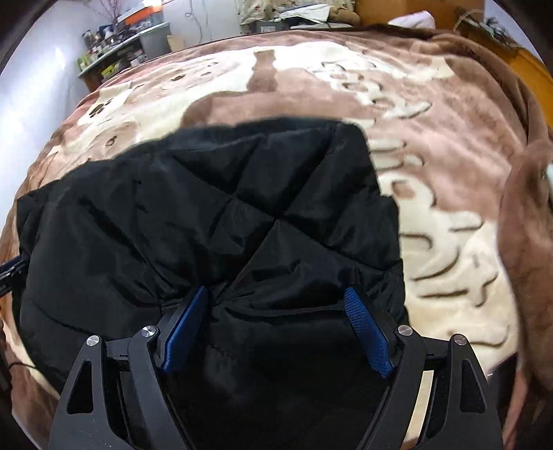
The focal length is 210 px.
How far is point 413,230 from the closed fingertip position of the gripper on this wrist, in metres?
0.15

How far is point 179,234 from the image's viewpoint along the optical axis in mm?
116

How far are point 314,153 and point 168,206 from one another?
9.2 cm

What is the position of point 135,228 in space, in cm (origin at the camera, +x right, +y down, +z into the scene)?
(-9.1, -0.3, 11.8)

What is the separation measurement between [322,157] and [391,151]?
0.17 m

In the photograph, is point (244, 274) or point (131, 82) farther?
point (131, 82)

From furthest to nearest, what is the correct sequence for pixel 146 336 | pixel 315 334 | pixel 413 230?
pixel 413 230
pixel 315 334
pixel 146 336

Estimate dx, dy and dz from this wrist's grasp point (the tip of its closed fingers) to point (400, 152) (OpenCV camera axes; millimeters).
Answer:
(157, -137, 92)

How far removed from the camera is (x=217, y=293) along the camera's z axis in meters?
0.12

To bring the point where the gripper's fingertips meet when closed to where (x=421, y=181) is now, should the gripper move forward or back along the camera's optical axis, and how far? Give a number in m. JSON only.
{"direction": "forward", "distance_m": 0.071}

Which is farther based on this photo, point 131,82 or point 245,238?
point 131,82

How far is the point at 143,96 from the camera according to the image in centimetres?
42.1

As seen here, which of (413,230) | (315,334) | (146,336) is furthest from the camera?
(413,230)

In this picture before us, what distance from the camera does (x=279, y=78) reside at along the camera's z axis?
34.3 cm

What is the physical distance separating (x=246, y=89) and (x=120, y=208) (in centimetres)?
33.3

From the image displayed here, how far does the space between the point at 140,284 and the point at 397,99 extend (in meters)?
0.44

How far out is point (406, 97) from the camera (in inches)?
11.26

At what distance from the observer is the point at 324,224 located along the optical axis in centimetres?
11.7

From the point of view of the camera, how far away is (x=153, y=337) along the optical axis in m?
0.07

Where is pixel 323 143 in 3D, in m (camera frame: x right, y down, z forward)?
(0.029, -0.053, 0.116)

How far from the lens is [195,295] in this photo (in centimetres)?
10.0

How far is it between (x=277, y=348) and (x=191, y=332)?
0.05 metres

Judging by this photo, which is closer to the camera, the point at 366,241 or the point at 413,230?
the point at 366,241

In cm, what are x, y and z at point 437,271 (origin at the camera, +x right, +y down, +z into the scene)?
(15.5, 3.6, 15.7)

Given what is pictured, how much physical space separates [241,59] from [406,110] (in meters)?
0.45

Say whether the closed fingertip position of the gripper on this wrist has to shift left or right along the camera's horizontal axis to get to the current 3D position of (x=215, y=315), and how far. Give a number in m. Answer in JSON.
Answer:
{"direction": "left", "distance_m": 0.036}

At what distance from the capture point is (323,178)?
0.12 metres
